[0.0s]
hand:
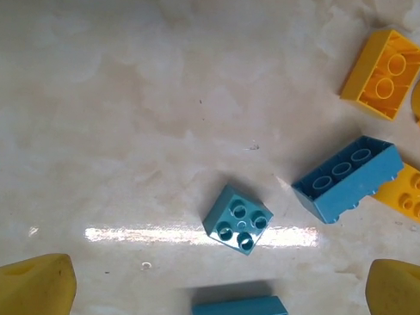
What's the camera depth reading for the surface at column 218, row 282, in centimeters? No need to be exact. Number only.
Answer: 24
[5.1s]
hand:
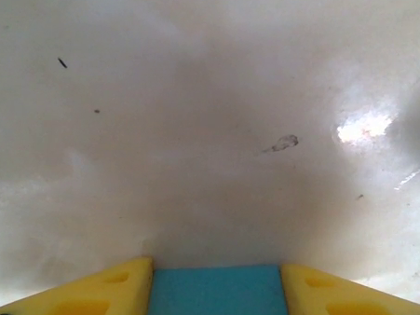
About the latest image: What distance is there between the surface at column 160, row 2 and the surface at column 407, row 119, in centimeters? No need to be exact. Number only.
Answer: 5
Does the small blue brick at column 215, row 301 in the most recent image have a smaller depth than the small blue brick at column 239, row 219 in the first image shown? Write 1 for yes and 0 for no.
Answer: 1
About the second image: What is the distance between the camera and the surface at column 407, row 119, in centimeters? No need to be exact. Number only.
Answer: 7
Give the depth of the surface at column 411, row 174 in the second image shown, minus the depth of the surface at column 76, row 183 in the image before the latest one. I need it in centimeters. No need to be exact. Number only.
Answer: -12
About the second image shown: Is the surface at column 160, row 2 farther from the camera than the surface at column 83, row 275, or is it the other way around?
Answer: surface at column 83, row 275
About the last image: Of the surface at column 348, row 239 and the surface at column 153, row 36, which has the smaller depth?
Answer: surface at column 153, row 36
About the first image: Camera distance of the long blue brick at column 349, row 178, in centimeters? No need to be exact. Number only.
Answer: 21
